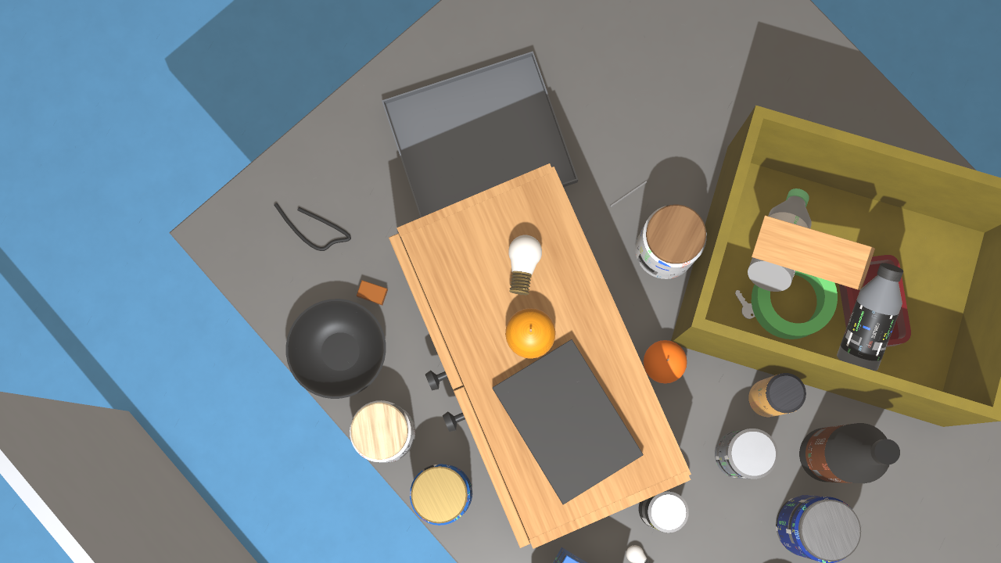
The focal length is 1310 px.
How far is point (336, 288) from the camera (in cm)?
187.7
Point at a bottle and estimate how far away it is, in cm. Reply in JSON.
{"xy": [873, 319], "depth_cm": 165.8}
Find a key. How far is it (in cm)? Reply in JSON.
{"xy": [746, 306], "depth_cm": 186.2}
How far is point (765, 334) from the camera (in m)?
1.86
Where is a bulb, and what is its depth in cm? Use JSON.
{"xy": [523, 262], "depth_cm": 163.7}
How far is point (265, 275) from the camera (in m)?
1.88
